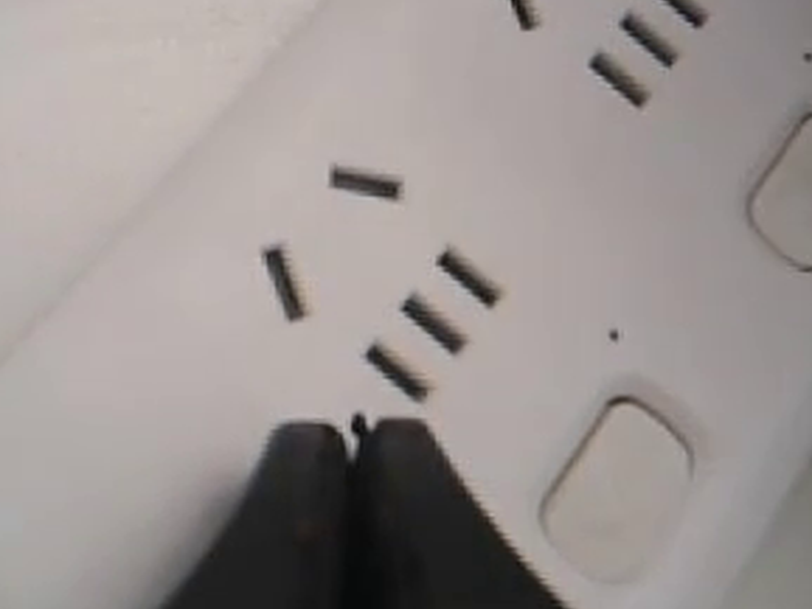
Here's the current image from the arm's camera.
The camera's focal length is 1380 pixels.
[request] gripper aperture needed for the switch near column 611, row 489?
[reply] about 1.2 cm
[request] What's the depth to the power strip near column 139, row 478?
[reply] about 12.9 cm
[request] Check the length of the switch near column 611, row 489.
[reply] about 1.8 cm
